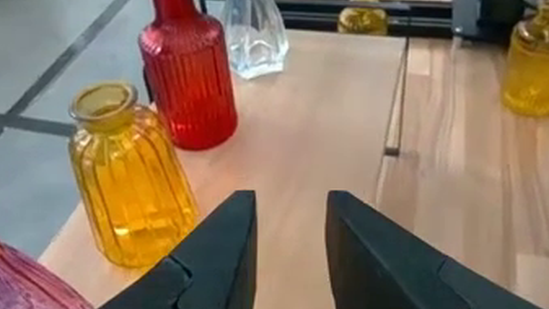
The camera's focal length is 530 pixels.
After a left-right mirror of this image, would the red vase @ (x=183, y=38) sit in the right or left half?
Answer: right
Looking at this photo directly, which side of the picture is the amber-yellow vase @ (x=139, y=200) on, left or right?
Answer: left
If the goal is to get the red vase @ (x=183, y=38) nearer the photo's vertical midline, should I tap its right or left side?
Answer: left
